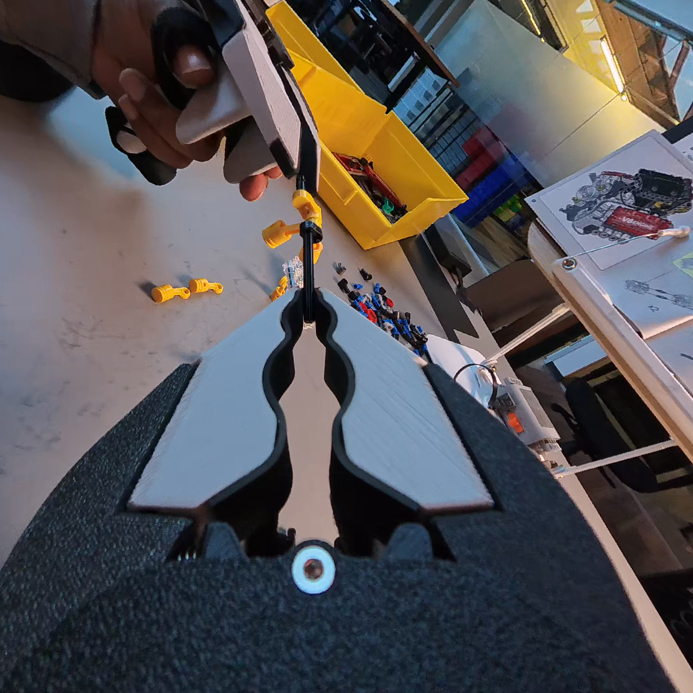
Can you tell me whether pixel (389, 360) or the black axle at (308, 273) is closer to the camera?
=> pixel (389, 360)
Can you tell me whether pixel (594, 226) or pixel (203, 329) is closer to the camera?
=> pixel (203, 329)
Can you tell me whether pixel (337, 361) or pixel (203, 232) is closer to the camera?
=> pixel (337, 361)
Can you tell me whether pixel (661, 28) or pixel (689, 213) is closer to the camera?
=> pixel (689, 213)
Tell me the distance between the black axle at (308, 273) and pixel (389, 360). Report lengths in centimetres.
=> around 5.6 centimetres
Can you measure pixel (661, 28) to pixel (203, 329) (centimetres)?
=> around 533.3 centimetres
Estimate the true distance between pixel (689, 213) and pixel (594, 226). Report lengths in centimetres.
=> around 6.9 centimetres
